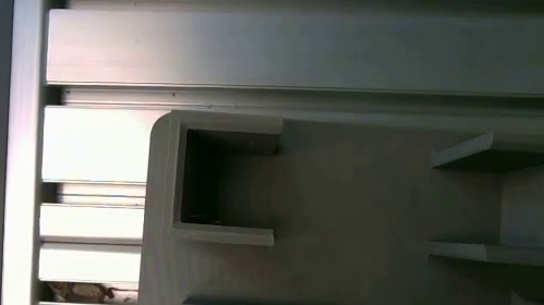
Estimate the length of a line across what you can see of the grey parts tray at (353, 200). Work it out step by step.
Real size: about 14.1 cm
Opposite edges: (140, 269), (511, 298)
Apparent size = sqrt((511 - 140)^2 + (298 - 269)^2) = 372 px
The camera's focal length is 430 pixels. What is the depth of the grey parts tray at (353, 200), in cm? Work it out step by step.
Distance = focal length * real size / apparent size = 430 * 14.1 / 372 = 16.3 cm
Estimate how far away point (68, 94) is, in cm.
17.7
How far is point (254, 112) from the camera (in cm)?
17.4
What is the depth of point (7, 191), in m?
0.174
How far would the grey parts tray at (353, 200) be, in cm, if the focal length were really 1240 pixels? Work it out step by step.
Distance = focal length * real size / apparent size = 1240 * 14.1 / 372 = 47.0 cm
